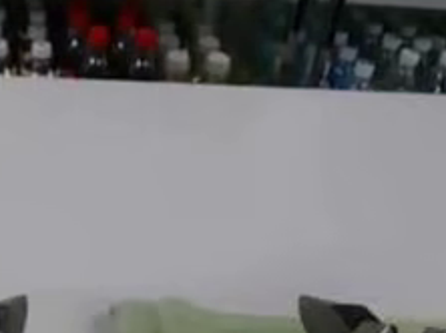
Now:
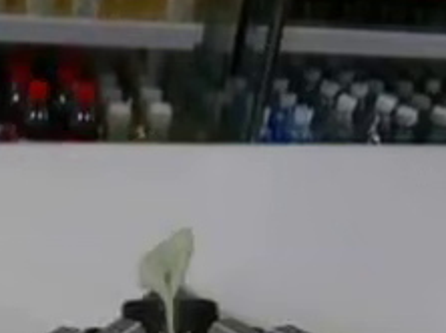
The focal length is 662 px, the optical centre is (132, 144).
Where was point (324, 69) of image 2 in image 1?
[386, 23]
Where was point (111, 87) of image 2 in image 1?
[169, 35]
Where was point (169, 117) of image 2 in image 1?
[227, 66]
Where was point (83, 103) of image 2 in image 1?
[141, 50]
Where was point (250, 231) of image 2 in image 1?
[340, 173]
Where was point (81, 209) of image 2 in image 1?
[171, 145]
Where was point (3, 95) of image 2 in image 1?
[61, 40]
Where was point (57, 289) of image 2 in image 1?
[155, 220]
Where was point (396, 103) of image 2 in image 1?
out of view
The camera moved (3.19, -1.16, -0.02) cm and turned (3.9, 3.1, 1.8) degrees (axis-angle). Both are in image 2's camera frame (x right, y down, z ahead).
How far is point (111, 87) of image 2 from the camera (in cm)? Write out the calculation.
Same point in image 1: (169, 35)
Lens distortion: small
Corrected for the turn = (169, 35) rotated by (-3.9, -3.1, -1.8) degrees = (130, 80)
Shift in x = 130 - 111 = 19 px
Pixels from centre = 130 - 132 = -2 px
Depth = (focal length * move right - pixels from centre * move ahead) / shift = (662 * 3.19 - (-2) * (-0.02)) / 19 = (2111.78 - 0.04) / 19 = 2111.74 / 19 = 111.1 cm
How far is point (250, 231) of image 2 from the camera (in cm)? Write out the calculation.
Same point in image 1: (340, 173)
Lens distortion: small
Corrected for the turn = (340, 173) rotated by (-3.9, -3.1, -1.8) degrees = (304, 212)
Shift in x = 304 - 250 = 54 px
Pixels from centre = 304 - 132 = 172 px
Depth = (focal length * move right - pixels from centre * move ahead) / shift = (662 * 3.19 - 172 * (-0.02)) / 54 = (2111.78 - (-3.44)) / 54 = 2115.22 / 54 = 39.2 cm
